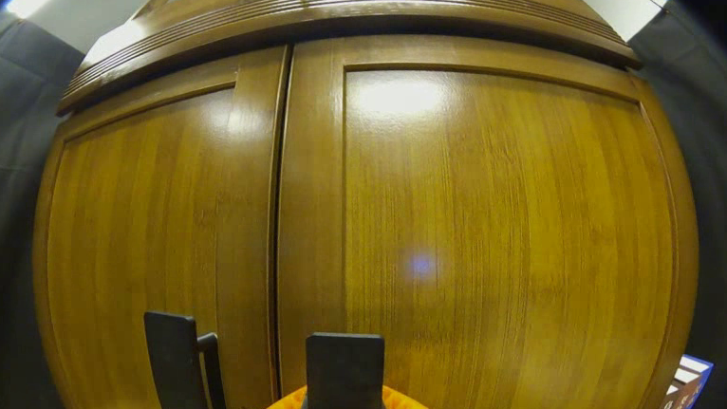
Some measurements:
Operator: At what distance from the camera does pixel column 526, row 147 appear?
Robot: approx. 15.2 cm
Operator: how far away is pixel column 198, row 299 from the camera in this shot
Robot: approx. 14.8 cm
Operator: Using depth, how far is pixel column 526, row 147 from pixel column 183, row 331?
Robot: approx. 20.4 cm
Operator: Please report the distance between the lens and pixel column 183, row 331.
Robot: approx. 10.7 cm
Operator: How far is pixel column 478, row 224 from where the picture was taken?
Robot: approx. 14.5 cm
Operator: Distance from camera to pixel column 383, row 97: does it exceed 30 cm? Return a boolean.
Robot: false
